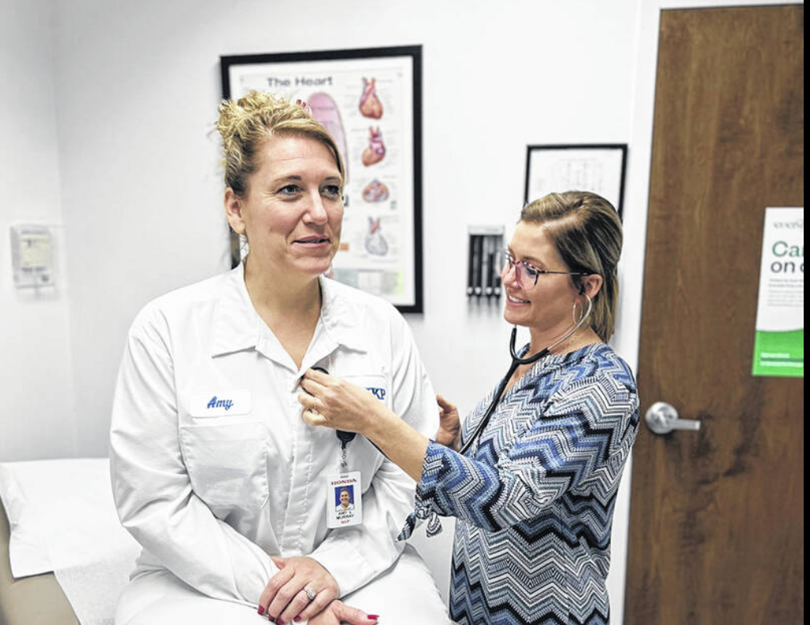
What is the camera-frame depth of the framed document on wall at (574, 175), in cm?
180.0
